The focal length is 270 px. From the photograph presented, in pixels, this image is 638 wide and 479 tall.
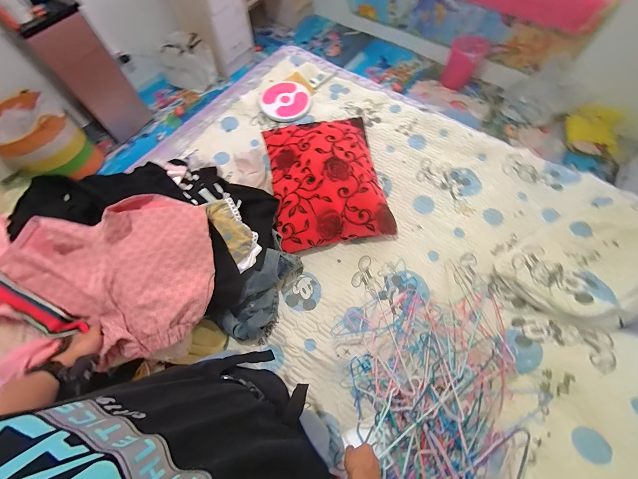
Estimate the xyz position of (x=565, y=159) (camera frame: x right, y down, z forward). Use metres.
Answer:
(1.643, -0.536, 1.791)

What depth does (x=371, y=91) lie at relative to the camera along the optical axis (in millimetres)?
1348

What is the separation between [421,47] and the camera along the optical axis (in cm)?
200.8

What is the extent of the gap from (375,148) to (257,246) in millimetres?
735

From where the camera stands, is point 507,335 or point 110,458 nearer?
point 110,458

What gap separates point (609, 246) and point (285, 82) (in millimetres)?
1513

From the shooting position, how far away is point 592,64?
1565mm

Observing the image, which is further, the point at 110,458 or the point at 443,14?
the point at 443,14

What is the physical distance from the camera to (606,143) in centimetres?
165.0

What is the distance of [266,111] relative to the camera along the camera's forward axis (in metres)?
1.322

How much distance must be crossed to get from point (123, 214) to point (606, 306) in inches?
55.41

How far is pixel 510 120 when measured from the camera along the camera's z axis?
6.004 feet

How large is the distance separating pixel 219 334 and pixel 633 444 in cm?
113.6

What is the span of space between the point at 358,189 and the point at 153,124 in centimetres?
166.1

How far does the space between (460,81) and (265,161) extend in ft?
5.839

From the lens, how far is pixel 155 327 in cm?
67.4

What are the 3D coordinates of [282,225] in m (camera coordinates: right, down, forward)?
(-0.137, -0.053, 1.016)

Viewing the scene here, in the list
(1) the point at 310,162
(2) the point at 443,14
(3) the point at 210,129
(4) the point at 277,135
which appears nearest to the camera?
(1) the point at 310,162

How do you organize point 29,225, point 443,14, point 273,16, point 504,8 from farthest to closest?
point 273,16 > point 443,14 > point 504,8 > point 29,225

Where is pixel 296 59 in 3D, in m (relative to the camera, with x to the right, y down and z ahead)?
(-0.119, -0.959, 1.431)

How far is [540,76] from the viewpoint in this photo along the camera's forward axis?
177.2cm

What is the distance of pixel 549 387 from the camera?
2.568 ft

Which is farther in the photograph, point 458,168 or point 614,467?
point 458,168
